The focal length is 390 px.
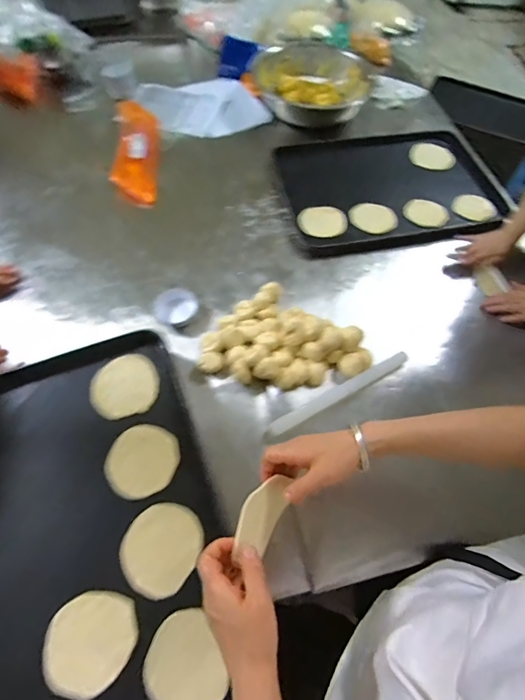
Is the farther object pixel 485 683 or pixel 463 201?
pixel 463 201

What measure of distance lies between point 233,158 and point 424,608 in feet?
3.289

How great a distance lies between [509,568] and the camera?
0.515 metres

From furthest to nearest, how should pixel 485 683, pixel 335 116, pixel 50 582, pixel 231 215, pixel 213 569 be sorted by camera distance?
pixel 335 116 > pixel 231 215 > pixel 50 582 > pixel 213 569 > pixel 485 683

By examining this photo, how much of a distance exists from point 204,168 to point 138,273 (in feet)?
1.131

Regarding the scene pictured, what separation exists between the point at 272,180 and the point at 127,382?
0.681 metres

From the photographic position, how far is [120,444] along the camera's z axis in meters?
0.665

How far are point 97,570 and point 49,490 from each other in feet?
0.508

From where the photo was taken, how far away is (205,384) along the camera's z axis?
0.772m

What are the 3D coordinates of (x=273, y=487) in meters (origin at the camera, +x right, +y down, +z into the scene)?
(0.014, 0.165, 0.480)

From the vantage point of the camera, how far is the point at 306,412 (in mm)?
730

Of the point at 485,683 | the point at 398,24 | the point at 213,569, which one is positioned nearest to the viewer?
the point at 485,683

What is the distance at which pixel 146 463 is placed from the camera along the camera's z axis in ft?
2.123

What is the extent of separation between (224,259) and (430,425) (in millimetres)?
570

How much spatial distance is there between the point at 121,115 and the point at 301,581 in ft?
4.029

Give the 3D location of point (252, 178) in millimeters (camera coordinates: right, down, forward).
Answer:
(-28, -466, 1013)

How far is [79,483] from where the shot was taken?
2.309ft

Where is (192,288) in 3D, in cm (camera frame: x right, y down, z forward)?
(-15.7, -14.1, 86.9)

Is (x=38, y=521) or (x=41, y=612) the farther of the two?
(x=38, y=521)

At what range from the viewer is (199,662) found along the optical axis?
24.33 inches

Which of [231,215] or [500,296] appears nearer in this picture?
[500,296]

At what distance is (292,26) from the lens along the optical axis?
1.343 metres

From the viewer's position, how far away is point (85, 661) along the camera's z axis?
0.519 meters
